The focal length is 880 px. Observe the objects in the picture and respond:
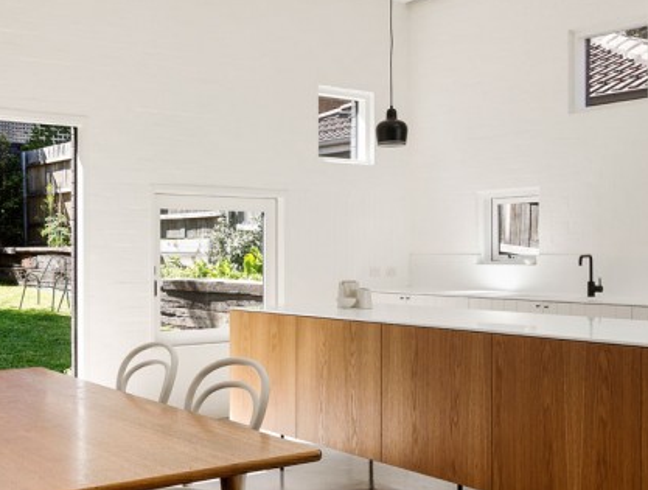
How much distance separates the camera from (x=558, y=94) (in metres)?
6.60

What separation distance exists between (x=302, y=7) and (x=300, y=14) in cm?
6

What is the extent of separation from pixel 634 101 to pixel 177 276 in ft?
10.9

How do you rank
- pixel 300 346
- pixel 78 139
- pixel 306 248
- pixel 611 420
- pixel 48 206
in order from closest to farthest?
pixel 611 420 → pixel 300 346 → pixel 78 139 → pixel 306 248 → pixel 48 206

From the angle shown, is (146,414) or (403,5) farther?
(403,5)

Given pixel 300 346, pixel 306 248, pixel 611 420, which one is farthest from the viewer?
pixel 306 248

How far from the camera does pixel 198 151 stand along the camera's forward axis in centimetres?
620

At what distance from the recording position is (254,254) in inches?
261

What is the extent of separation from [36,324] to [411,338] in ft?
21.5

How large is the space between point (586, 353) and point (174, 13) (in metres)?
3.99

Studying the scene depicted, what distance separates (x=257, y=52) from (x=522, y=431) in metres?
3.96

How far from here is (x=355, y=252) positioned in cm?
718

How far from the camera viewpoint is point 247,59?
6496 mm

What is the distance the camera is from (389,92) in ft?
24.6

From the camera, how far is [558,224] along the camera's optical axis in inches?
259

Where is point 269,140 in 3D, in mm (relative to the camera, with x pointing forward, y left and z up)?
(6621, 416, 784)

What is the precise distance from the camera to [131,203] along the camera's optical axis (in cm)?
584

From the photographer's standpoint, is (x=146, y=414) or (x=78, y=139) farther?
(x=78, y=139)

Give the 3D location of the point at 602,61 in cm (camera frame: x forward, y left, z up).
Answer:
(651, -194, 129)

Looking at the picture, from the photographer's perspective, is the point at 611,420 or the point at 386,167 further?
the point at 386,167

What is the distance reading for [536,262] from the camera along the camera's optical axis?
6.67m

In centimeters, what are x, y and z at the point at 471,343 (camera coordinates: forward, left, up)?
(371, -60, -41)

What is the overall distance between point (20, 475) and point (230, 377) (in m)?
3.92
